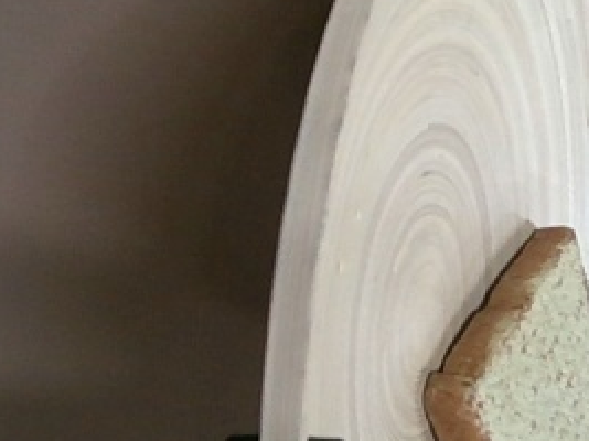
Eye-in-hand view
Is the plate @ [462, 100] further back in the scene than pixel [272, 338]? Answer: Yes.
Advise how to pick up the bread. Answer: Grip it gently by its crust edges so that it isn't squashed or torn.
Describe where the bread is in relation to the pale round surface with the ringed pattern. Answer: The bread is resting on top of the pale round surface with the ringed pattern.
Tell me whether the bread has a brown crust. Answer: Yes, its crust is brown.
